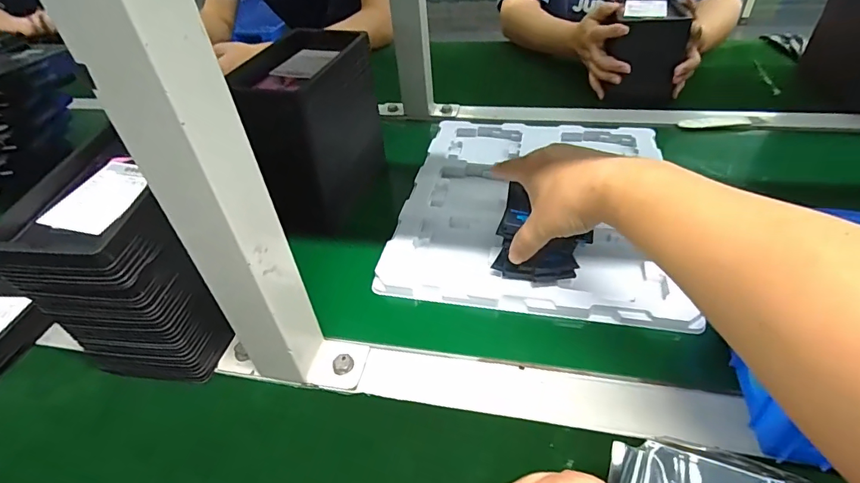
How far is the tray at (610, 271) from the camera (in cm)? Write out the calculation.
Edges: (372, 282), (705, 323)
Actual span ≈ 36.8 cm
Span in the image = sqrt((705 - 372)^2 + (323 - 282)^2) = 336 px
Focal length ≈ 450 px
Distance from the camera = focal length * actual span / span in the image = 450 * 36.8 / 336 = 49.3 cm
